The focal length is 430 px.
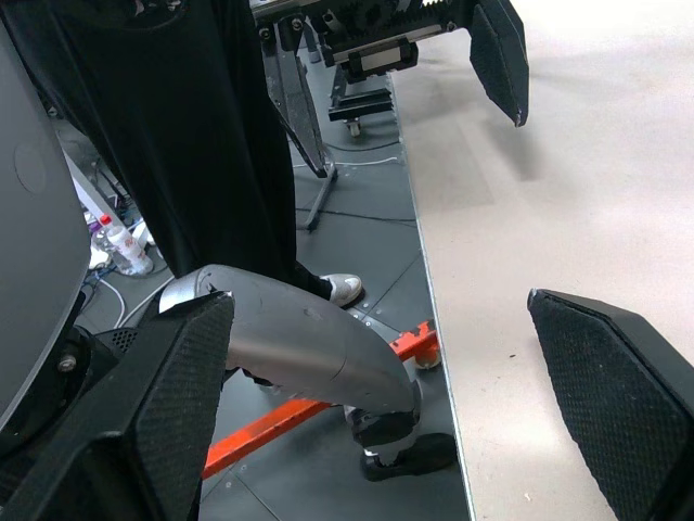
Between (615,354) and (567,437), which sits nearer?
(615,354)

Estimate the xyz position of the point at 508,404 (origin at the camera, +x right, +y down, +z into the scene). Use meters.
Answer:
(0.043, 0.037, 0.110)

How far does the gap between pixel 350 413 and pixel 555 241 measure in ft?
1.651

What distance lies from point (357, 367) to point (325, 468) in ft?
1.817

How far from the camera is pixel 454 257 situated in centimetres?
15.2

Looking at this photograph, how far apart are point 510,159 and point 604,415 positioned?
0.133 metres

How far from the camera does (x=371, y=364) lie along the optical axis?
469 mm

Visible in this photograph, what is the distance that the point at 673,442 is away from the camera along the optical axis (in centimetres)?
6.0

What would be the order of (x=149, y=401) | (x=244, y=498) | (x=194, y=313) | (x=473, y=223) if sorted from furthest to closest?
(x=244, y=498)
(x=473, y=223)
(x=194, y=313)
(x=149, y=401)

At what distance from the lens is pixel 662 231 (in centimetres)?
13.7

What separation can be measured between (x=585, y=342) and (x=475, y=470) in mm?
44

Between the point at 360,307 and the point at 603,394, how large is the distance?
1081 millimetres

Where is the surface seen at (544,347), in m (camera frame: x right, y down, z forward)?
(0.045, 0.020, 0.095)

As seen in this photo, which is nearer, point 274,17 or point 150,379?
point 150,379

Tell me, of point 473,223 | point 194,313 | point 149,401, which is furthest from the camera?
point 473,223

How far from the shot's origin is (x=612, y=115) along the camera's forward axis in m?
0.187

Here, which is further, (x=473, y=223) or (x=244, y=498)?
(x=244, y=498)

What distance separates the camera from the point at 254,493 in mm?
895

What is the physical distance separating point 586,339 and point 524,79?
0.108 meters

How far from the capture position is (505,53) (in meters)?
0.152

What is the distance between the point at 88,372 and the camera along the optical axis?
8.98 inches

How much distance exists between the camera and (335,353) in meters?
0.422

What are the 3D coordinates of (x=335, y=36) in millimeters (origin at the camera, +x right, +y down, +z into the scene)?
(-2, -97, 185)
